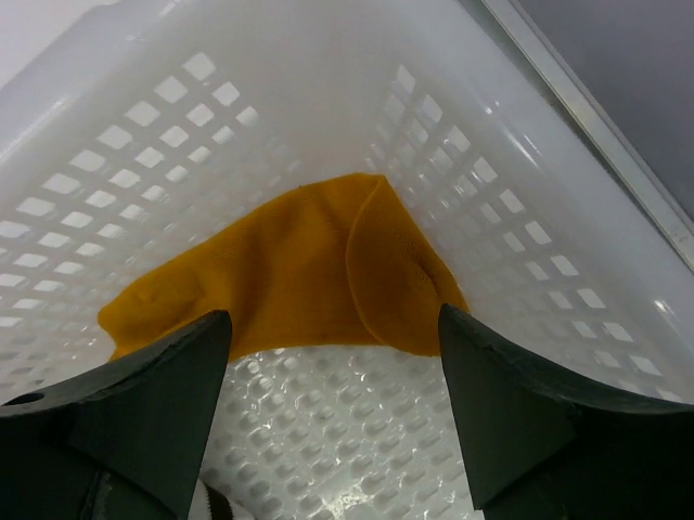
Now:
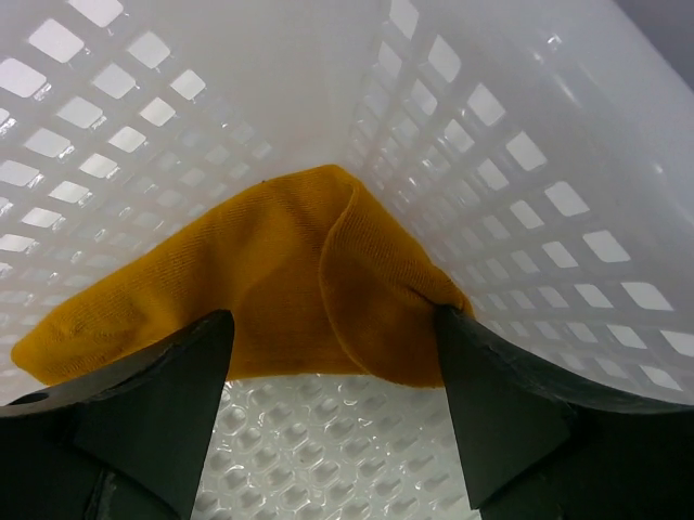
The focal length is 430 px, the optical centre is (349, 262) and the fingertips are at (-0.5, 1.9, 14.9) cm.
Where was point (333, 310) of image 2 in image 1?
[355, 290]
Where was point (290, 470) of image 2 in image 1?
[306, 432]
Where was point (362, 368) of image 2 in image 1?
[379, 340]
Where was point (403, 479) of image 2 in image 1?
[402, 439]
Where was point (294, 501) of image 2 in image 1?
[310, 457]
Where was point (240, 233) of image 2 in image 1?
[276, 230]
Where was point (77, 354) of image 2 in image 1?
[147, 320]
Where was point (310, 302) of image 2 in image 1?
[336, 285]
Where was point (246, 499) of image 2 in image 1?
[268, 456]
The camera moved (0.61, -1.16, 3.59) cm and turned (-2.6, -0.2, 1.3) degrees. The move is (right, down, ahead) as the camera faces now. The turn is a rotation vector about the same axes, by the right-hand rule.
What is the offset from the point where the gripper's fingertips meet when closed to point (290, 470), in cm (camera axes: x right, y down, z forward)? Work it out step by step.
In image 1: (306, 432)
Lens distortion: small
Without the rotation = (306, 432) rotated by (2.6, 0.2, -1.3) degrees = (312, 411)
Disparity in y = 411 - 470 = -59 px
Pixels from centre = 411 - 262 = 149 px
Depth = (focal length × move down - pixels from centre × move ahead) / disparity = (430 × (-1.16) - 149 × 3.59) / (-59) = (-498.8 - 534.91) / (-59) = -1033.71 / (-59) = 17.5 cm
Right of the camera = (x - centre x) × depth / focal length = (290 - 349) × 17.5 / 430 = -2.4 cm
Down from the camera = (y - centre y) × depth / focal length = (470 - 262) × 17.5 / 430 = 8.5 cm
Offset = (right, down, depth) - fingertips = (-2.4, 8.5, 17.5) - (-0.5, 1.9, 14.9) = (-1.9, 6.6, 2.6) cm
Would the fingertips close on that exact spot? no
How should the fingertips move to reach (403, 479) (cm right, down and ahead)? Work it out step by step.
In image 1: (402, 439)
Lens distortion: small
Without the rotation = (402, 439) rotated by (2.6, 0.2, -1.3) degrees = (406, 415)
Disparity in y = 415 - 479 = -64 px
Pixels from centre = 415 - 262 = 153 px
Depth = (focal length × move down - pixels from centre × move ahead) / disparity = (430 × (-1.16) - 153 × 3.59) / (-64) = (-498.8 - 549.27) / (-64) = -1048.07 / (-64) = 16.4 cm
Right of the camera = (x - centre x) × depth / focal length = (403 - 349) × 16.4 / 430 = 2.1 cm
Down from the camera = (y - centre y) × depth / focal length = (479 - 262) × 16.4 / 430 = 8.3 cm
Offset = (right, down, depth) - fingertips = (2.1, 8.3, 16.4) - (-0.5, 1.9, 14.9) = (2.6, 6.4, 1.5) cm
Would the fingertips close on that exact spot? no
